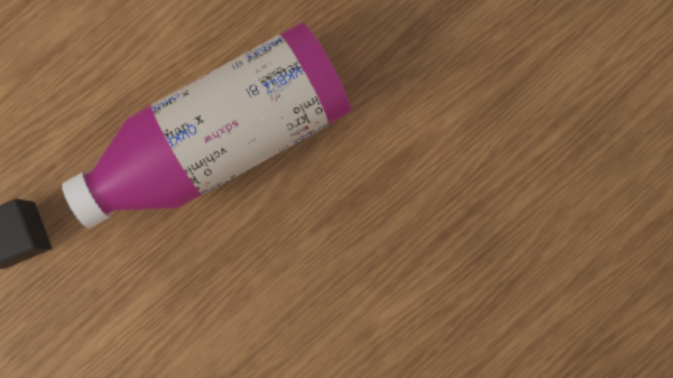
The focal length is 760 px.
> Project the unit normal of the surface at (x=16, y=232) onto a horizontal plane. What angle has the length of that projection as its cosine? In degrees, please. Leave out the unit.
89
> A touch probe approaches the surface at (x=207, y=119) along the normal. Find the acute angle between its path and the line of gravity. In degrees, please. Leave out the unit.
1
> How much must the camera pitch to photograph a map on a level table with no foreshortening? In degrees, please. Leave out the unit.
5
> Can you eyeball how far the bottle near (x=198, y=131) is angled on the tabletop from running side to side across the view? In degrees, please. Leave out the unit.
29
